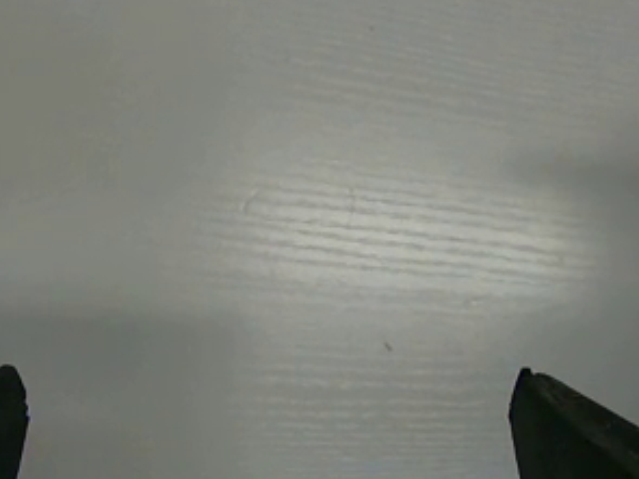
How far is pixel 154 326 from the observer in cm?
27.1

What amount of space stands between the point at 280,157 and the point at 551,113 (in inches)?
3.94

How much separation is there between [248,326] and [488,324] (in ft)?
0.282

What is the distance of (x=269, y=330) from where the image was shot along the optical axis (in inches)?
11.04

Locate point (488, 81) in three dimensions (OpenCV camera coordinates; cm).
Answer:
(5.9, -5.5, 30.0)

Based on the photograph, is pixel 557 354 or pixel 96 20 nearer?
pixel 96 20

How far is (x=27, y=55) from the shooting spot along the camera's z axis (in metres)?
0.261

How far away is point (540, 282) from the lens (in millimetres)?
305

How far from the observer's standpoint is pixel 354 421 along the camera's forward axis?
11.34 inches

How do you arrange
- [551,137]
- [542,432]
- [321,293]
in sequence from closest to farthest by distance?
1. [542,432]
2. [321,293]
3. [551,137]

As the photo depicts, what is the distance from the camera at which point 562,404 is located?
125 mm

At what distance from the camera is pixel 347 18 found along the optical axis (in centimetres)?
28.7

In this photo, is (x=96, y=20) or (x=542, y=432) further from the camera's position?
(x=96, y=20)

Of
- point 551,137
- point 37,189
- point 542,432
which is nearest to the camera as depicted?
point 542,432

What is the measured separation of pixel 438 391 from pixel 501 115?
9.9 centimetres

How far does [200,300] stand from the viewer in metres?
0.275

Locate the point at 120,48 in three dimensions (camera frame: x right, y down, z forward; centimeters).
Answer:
(-6.3, -6.0, 26.8)

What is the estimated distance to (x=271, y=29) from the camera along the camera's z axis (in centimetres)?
28.0

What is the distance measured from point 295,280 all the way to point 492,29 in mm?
112

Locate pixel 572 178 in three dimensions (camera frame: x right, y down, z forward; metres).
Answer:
(0.091, -0.022, 0.309)

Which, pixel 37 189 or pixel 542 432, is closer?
pixel 542 432

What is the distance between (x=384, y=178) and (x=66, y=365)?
0.121m

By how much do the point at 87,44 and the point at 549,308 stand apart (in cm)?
18.1
